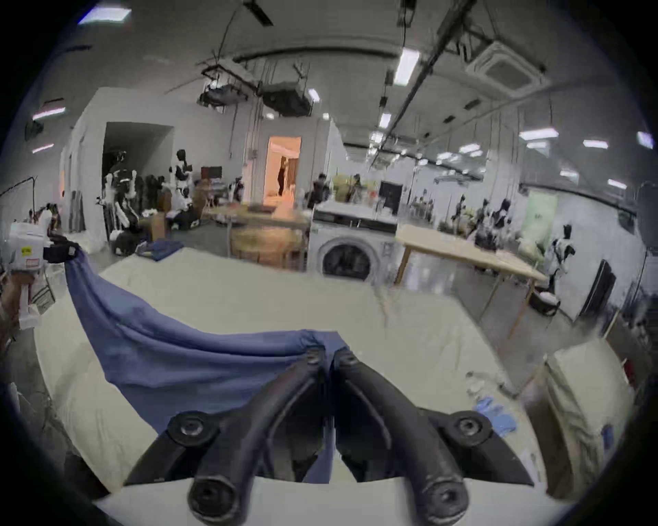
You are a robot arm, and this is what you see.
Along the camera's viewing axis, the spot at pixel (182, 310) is 574 mm out.
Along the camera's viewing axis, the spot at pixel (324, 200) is 2630 mm out.
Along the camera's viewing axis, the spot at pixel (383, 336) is 637 mm out.
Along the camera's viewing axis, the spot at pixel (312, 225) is 1299 mm out.
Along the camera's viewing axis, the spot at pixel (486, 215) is 3693 mm out.
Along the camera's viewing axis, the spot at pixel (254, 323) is 609 mm out.
